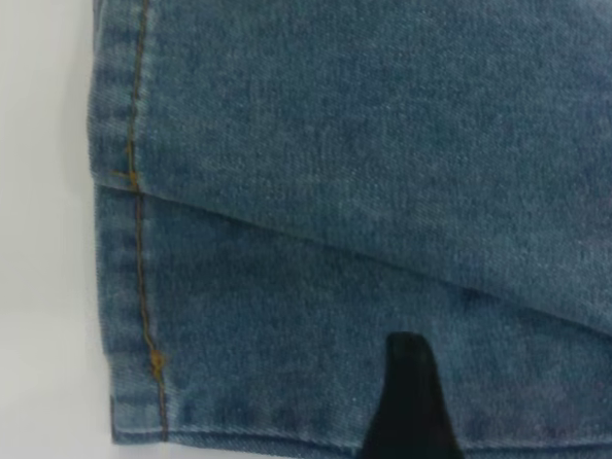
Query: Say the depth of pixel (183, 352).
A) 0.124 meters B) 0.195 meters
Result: B
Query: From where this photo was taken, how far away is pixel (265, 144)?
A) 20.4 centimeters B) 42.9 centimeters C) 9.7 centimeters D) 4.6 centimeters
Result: A
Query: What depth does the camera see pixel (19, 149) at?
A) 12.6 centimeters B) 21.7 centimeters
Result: B
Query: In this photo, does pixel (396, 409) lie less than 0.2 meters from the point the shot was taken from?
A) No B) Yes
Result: B
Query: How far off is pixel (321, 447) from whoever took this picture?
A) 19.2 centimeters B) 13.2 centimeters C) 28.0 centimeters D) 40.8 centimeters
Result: A
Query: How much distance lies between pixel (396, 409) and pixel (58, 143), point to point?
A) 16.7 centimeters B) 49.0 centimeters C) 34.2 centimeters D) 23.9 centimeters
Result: A
